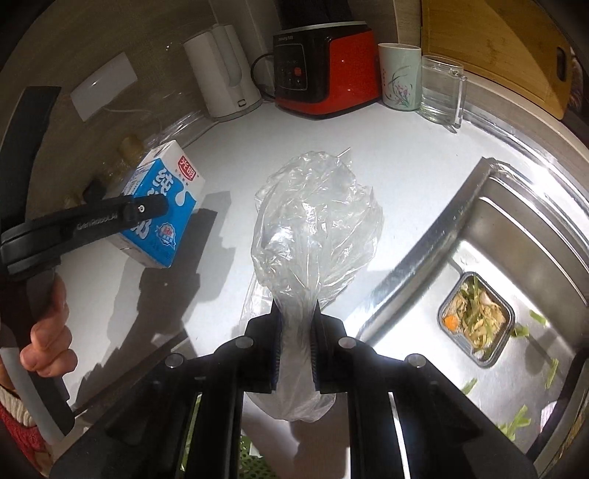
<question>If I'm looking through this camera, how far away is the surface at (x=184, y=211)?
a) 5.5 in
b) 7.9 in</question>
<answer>b</answer>
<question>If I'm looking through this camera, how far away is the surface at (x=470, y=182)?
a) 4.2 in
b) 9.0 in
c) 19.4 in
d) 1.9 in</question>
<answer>b</answer>
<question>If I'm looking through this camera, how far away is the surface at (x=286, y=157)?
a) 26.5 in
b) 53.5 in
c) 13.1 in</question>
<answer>c</answer>
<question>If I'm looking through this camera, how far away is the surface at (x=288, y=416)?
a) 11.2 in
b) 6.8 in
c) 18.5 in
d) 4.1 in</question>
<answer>d</answer>
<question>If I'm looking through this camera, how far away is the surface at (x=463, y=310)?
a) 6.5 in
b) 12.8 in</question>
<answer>b</answer>
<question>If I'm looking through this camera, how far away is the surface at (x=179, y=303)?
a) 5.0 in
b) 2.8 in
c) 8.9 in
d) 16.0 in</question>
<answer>c</answer>
